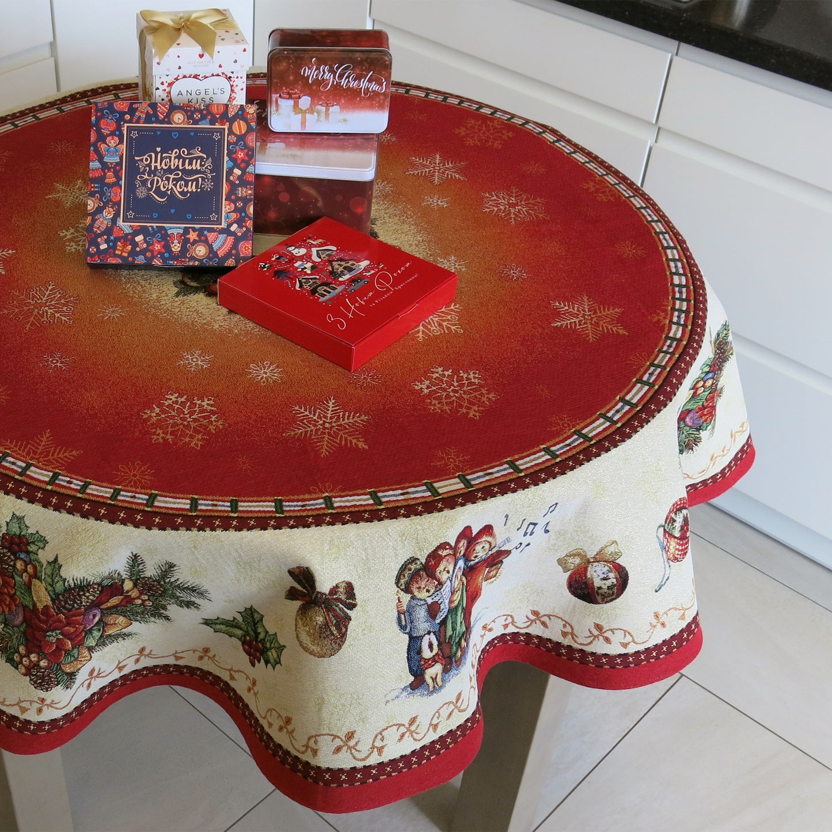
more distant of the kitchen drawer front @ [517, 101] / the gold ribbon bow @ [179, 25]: The kitchen drawer front
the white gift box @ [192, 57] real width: 0.15 metres
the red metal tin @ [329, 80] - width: 0.16 metres
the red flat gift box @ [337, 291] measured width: 0.18 metres
